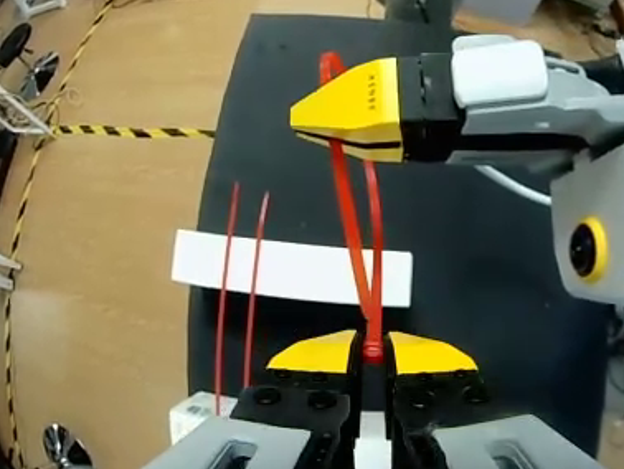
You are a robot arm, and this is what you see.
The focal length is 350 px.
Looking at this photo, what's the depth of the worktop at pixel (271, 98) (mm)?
558 millimeters
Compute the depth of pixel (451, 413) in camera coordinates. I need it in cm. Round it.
7 centimeters
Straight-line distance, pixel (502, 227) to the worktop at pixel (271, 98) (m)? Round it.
0.44 meters
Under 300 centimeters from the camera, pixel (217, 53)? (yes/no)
yes
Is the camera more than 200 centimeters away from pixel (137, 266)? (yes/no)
no
